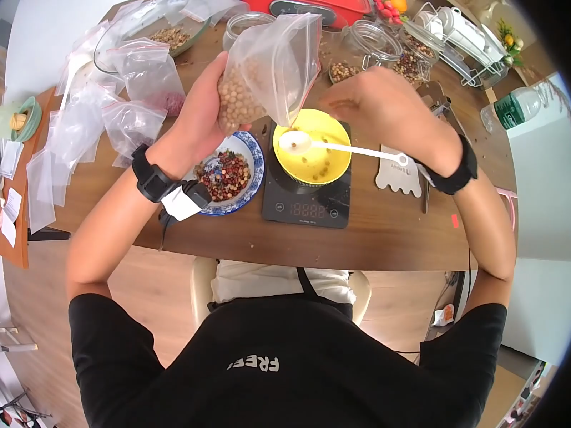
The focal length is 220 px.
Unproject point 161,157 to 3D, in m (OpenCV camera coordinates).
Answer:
(-0.128, -0.061, 0.198)

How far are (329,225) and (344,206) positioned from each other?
4.0 cm

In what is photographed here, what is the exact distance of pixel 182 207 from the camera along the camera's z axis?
0.236 m

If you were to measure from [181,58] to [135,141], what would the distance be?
0.237 meters

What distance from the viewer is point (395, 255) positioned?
388mm

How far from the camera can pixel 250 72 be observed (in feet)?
0.566

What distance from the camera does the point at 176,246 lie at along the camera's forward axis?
341 mm

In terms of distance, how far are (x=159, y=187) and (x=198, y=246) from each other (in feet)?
0.531

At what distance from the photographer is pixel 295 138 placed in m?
0.344

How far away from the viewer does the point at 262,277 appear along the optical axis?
0.461 meters

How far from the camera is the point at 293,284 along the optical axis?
17.92 inches

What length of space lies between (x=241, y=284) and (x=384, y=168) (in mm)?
381

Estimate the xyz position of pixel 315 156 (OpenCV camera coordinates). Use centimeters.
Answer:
(5.2, -9.4, 35.2)

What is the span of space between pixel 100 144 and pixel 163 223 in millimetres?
264

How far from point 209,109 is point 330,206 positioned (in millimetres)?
234

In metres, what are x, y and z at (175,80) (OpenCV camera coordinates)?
(-0.167, -0.218, 0.269)

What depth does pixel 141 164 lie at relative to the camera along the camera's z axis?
7.69 inches

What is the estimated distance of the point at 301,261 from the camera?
363 mm
